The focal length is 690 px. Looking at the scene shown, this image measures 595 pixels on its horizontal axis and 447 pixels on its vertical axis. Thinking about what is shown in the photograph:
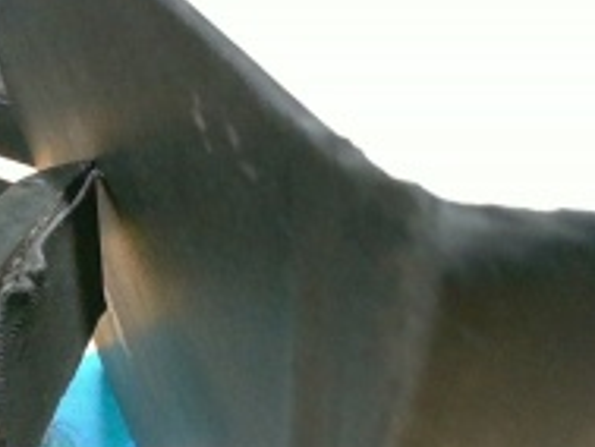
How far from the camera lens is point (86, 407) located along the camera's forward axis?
10.12 inches

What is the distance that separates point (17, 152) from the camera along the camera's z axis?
0.190 meters

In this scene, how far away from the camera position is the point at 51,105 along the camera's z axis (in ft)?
0.406

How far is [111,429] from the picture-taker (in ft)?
0.821
